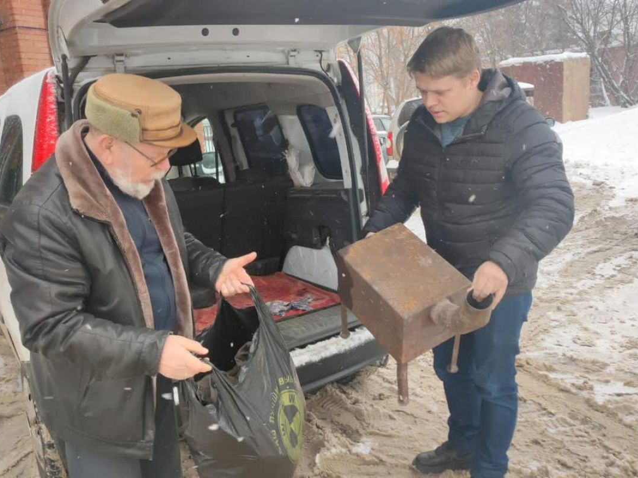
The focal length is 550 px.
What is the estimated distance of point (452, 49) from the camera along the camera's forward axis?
7.00 feet

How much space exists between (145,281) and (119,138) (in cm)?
44

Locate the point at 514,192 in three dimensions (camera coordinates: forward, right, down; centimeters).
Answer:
(222, 79, -19)

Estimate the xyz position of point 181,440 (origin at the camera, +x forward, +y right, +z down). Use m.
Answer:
(2.70, -0.67, 0.98)

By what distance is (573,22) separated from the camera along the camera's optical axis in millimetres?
18985

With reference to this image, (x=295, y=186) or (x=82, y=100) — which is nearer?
(x=82, y=100)

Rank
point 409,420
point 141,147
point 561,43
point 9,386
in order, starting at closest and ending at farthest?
point 141,147 → point 409,420 → point 9,386 → point 561,43

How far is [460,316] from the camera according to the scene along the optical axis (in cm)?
204

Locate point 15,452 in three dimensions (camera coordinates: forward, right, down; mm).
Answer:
(3110, -1700, 1199)

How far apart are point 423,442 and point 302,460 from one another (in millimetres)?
674

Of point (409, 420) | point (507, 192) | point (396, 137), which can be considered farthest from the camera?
point (396, 137)

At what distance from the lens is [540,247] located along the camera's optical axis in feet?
6.51

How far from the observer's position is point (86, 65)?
2.45m

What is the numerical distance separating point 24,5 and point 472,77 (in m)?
9.30

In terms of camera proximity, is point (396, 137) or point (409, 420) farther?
point (396, 137)

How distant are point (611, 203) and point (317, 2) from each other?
22.2 feet

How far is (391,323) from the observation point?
6.73ft

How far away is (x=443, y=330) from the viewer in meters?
2.11

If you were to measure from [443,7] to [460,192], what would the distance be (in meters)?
0.92

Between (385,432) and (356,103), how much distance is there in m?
1.89

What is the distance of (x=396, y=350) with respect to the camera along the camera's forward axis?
6.82 feet

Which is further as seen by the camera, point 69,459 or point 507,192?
point 507,192

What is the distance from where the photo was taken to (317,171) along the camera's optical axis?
13.1ft
